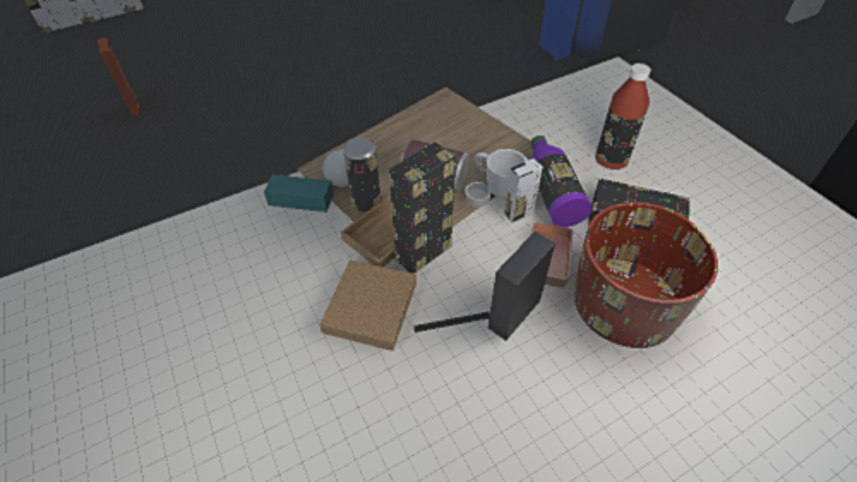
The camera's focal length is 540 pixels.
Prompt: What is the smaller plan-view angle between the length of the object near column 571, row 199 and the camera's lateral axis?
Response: Approx. 80 degrees

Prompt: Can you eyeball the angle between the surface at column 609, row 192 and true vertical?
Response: Approx. 90 degrees

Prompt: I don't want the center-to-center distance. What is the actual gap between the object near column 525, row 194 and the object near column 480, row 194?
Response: Approx. 3.8 cm

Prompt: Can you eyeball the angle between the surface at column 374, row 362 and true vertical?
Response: Approx. 90 degrees

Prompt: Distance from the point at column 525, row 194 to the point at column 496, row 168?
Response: Approx. 12.1 cm

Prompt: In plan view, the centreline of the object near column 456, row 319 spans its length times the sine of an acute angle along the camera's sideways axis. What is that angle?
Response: Approx. 78 degrees

